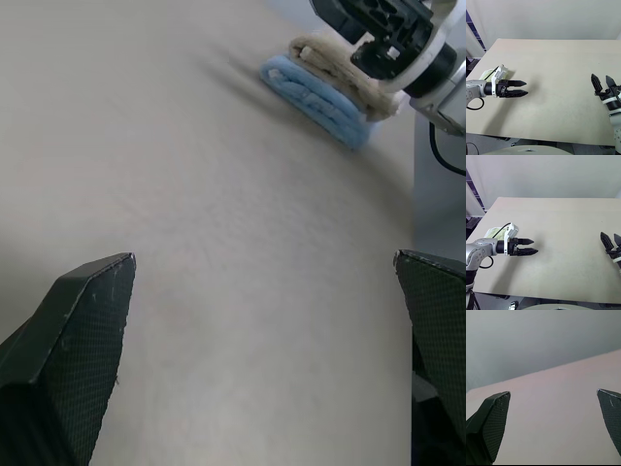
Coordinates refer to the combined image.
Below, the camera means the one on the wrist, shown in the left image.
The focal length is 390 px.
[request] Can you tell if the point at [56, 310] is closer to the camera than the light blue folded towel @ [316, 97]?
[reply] yes
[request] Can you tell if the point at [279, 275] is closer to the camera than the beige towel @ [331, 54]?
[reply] yes
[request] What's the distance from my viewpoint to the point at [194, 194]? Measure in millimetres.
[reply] Depth: 272 millimetres.
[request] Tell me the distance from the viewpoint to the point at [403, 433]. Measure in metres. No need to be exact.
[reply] It's about 0.22 metres away.
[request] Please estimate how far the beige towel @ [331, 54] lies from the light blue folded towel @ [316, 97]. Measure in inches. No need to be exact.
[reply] It's about 2 inches.
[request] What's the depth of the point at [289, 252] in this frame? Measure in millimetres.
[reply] Approximately 277 millimetres.
